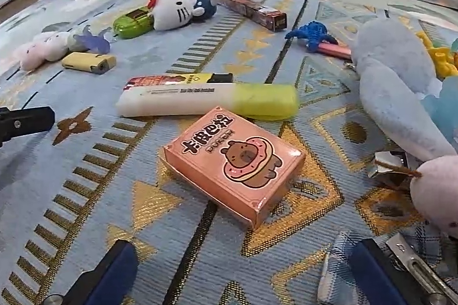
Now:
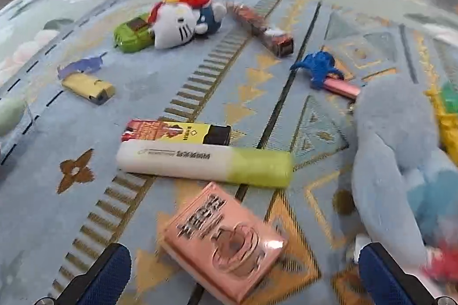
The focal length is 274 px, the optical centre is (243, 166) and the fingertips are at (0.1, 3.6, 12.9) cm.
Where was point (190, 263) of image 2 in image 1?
[197, 180]
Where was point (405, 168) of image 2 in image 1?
[411, 88]
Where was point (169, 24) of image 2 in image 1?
[168, 7]
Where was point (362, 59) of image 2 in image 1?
[352, 33]
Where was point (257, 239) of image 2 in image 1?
[271, 149]
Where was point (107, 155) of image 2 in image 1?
[107, 110]
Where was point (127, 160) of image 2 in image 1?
[128, 104]
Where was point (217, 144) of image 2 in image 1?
[221, 82]
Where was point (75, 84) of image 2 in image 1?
[76, 60]
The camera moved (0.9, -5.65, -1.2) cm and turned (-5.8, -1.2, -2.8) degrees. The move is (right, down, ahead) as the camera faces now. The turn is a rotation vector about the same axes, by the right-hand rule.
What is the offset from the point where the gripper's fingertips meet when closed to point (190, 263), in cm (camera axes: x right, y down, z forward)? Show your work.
Same point in image 1: (197, 180)
Lens distortion: small
Without the rotation = (197, 180) rotated by (5.8, 1.2, 2.8) degrees = (203, 150)
Disparity in y = 150 - 263 = -113 px
Pixels from centre = 150 - 166 = -16 px
Depth = (focal length · move down - pixels from centre · move ahead) / disparity = (274 · (-5.65) - (-16) · (-1.2)) / (-113) = (-1548.1 - 19.2) / (-113) = -1567.3 / (-113) = 13.9 cm
Right of the camera ≈ -2.8 cm
Down from the camera ≈ 5.2 cm
Offset = (right, down, depth) - fingertips = (-2.8, 5.2, 13.9) - (0.1, 3.6, 12.9) = (-2.9, 1.6, 1.0) cm
Between the fingers? maybe
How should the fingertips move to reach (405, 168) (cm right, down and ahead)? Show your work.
Same point in image 1: (411, 88)
Lens distortion: too large to triangulate
Depth ≈ 14.1 cm
Right of the camera ≈ 9.6 cm
Down from the camera ≈ 0.1 cm
Offset = (right, down, depth) - fingertips = (9.6, 0.1, 14.1) - (0.1, 3.6, 12.9) = (9.5, -3.5, 1.2) cm
Between the fingers? no
